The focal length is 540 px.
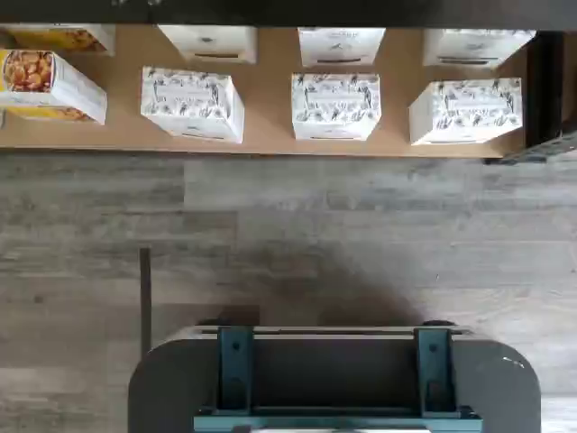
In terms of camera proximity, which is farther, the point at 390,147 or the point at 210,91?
the point at 390,147

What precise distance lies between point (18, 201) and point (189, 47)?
44.4 cm

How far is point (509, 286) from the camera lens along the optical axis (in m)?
0.985

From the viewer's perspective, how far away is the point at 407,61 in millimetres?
906

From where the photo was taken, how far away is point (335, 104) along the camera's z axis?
0.756 m

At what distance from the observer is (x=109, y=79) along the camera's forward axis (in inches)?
35.95

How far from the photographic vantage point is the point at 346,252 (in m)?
0.990

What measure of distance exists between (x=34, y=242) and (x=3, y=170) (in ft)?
0.468

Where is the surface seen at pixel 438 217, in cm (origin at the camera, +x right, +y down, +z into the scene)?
(25.7, -1.5, 98.2)

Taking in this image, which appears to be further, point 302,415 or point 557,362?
point 557,362

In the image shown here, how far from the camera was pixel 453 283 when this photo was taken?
3.240ft

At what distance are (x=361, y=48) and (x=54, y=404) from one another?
0.838 metres

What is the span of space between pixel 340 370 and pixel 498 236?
0.468m

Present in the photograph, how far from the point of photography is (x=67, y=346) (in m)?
1.017

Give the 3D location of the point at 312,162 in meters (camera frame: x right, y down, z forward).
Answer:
(0.029, -0.115, 0.984)

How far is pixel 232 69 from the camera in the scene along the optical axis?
0.911 metres

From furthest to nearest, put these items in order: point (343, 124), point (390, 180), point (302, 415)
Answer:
point (390, 180)
point (343, 124)
point (302, 415)

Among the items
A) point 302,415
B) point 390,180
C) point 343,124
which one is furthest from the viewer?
point 390,180

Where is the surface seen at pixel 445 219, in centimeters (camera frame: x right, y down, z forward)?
(27.0, -1.2, 98.2)

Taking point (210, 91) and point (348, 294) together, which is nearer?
point (210, 91)

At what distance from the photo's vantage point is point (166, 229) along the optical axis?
0.998m

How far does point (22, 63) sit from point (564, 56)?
76.9 cm

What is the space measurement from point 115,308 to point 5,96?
427 millimetres
